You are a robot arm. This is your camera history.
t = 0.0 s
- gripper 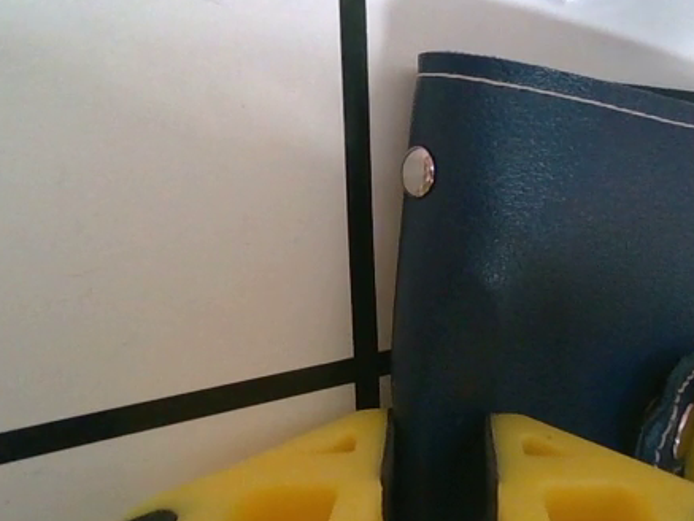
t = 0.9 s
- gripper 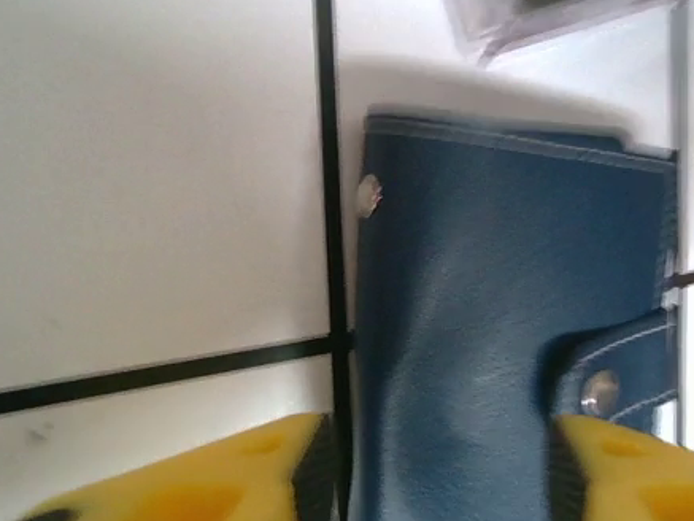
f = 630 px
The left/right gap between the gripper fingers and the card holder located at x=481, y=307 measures 0.8 cm to the right.
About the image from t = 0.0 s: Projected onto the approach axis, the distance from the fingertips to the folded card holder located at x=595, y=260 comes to 0.8 cm.
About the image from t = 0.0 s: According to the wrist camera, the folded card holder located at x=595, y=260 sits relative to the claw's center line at 2.7 cm up.
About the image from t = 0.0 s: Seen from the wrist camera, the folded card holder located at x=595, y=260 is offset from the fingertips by 2.2 cm to the right.
